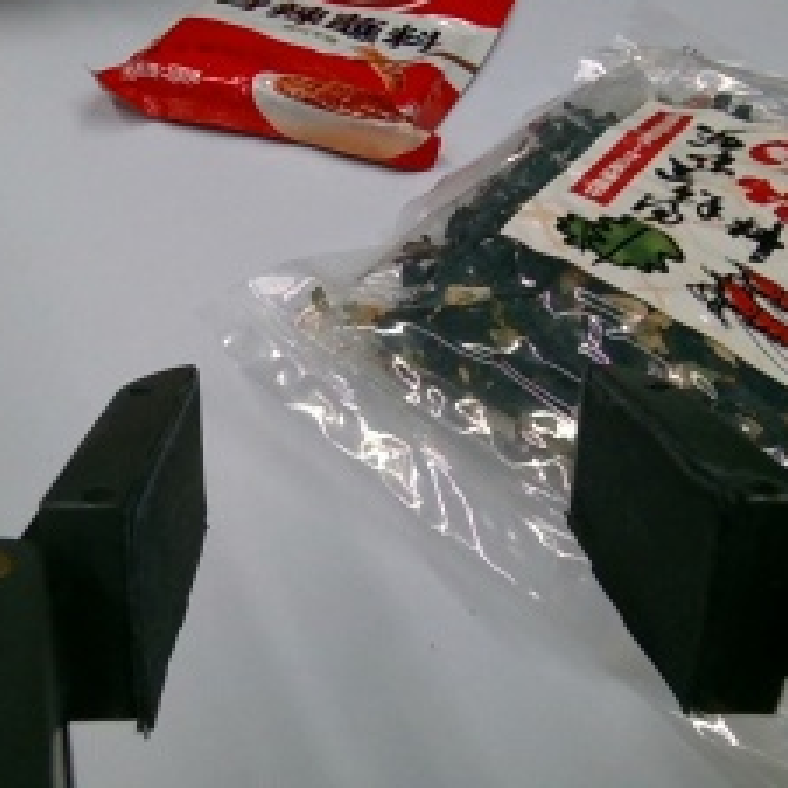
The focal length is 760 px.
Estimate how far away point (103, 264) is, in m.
0.264
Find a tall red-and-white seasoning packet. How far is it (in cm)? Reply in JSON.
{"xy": [327, 50], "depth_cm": 33.5}
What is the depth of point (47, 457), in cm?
21.4
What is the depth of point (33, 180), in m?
0.295
